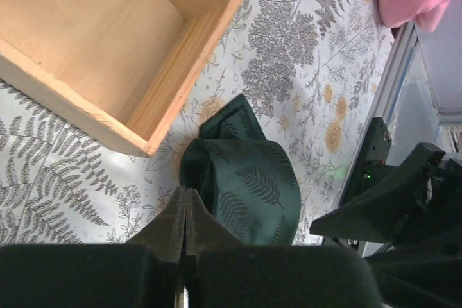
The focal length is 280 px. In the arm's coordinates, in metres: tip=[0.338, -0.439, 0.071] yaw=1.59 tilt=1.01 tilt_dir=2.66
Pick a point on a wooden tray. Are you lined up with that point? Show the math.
Wooden tray: at (104, 58)
Spot straight below the gripper: (138, 181)
Gap right in the picture ≈ -0.026 m
Gap up in the picture ≈ 0.081 m
Picture right, in the arm's axes = (cos(yaw), sin(yaw)) = (cos(1.59), sin(1.59)) = (-0.019, 1.000)
Picture up, in the arm's axes = (-sin(yaw), cos(yaw)) = (-1.000, -0.019)
Move = gap right × picture right + gap up × picture up = -0.026 × (-0.019, 1.000) + 0.081 × (-1.000, -0.019) = (-0.081, -0.028) m
New position = tip + move = (0.338, -0.439) + (-0.081, -0.028) = (0.257, -0.467) m
Length of the move = √((-0.081)² + (-0.028)²) = 0.086 m
Lined up (within 0.02 m)? 0.086 ≥ 0.02, so no
